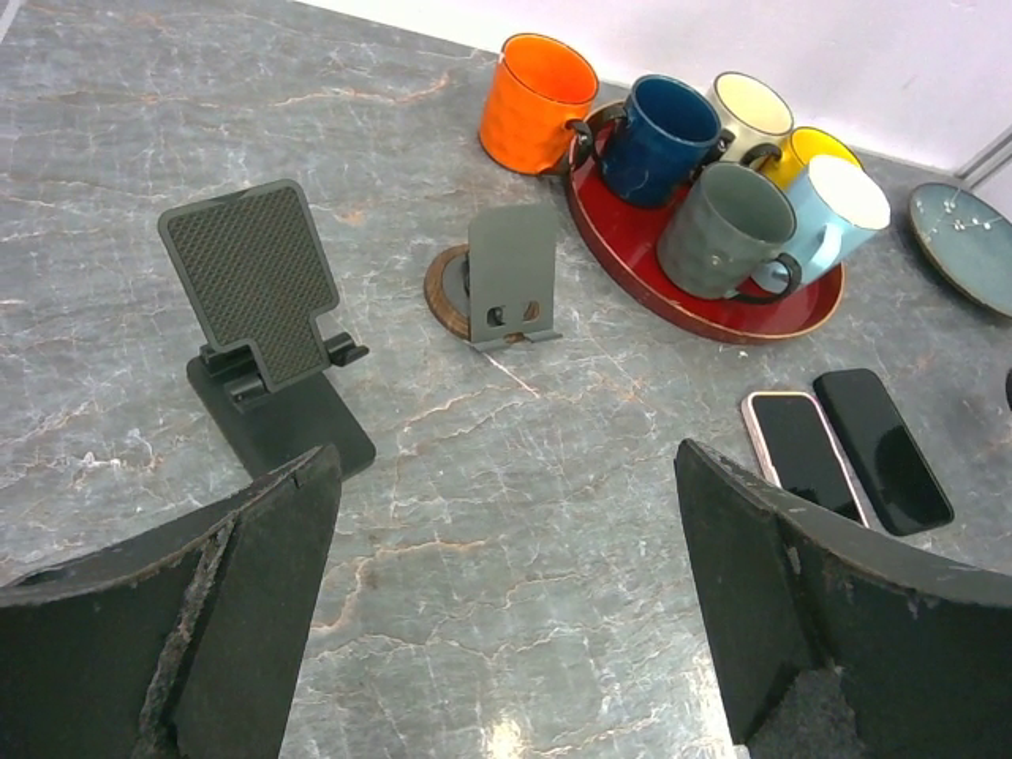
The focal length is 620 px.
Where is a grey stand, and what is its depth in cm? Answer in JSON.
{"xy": [514, 274], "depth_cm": 43.5}
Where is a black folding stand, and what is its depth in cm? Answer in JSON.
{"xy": [255, 302], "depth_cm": 29.6}
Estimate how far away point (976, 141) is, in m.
0.863
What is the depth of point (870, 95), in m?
0.781
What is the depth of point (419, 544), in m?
0.376
